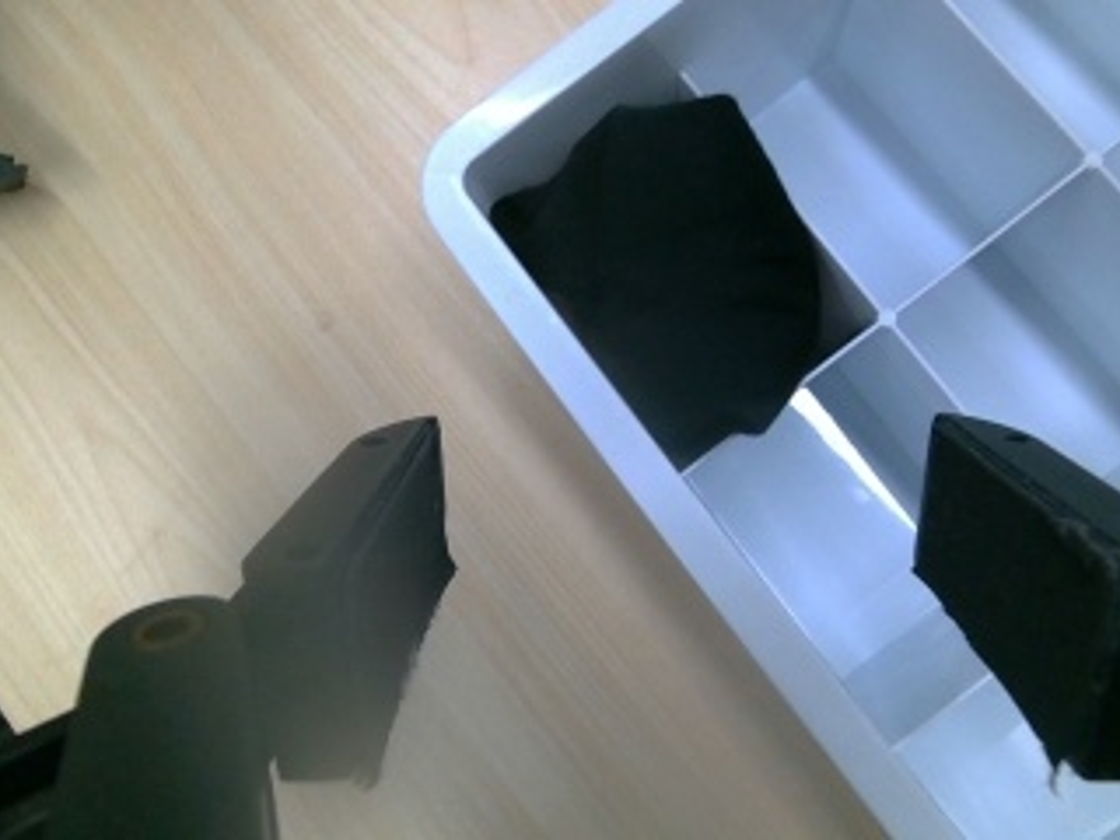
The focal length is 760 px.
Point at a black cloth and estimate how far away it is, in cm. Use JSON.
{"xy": [659, 239], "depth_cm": 17.1}
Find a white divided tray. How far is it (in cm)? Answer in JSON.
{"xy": [1065, 166], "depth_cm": 17.6}
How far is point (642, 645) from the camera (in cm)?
21.9
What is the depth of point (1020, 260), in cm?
21.6
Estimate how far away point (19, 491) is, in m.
0.236
